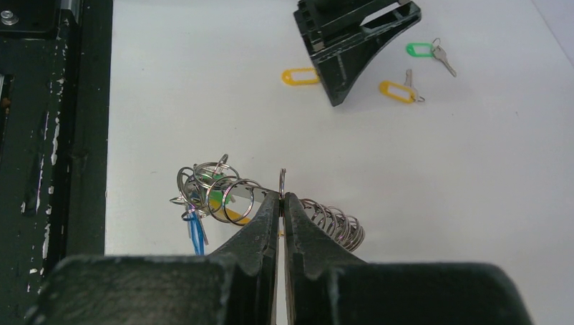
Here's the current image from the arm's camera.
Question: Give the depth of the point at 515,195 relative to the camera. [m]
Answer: I'd say 0.376 metres.

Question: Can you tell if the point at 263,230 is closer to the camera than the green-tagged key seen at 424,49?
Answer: Yes

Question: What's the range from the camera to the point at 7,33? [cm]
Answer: 29.7 centimetres, roughly.

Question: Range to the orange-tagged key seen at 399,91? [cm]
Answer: Roughly 39.8 centimetres from the viewpoint.

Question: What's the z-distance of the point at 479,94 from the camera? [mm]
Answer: 434 millimetres.

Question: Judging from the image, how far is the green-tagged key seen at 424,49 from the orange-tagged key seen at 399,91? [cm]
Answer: Roughly 10.0 centimetres.

